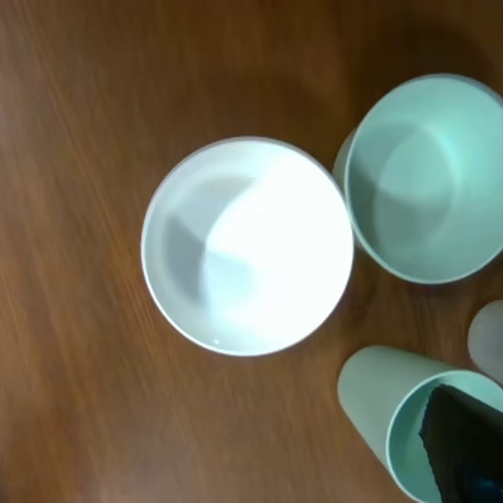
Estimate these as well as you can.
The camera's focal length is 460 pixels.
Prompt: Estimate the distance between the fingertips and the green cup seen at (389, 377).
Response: 19.2 centimeters

